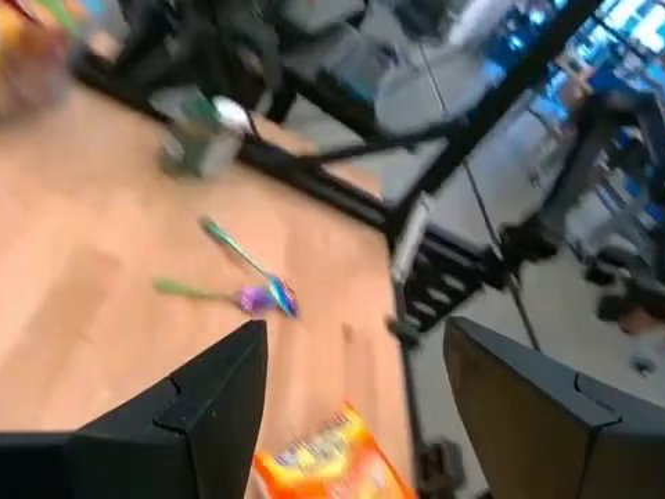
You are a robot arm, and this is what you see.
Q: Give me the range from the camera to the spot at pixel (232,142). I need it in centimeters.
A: ~60.6 centimeters
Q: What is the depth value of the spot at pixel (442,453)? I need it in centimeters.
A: ~47.6 centimeters
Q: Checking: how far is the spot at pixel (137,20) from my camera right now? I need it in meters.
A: ~0.376 meters
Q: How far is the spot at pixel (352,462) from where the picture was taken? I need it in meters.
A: ~0.404 meters
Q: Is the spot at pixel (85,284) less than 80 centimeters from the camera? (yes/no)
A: yes
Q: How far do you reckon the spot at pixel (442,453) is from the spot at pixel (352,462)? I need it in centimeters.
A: ~12.3 centimeters
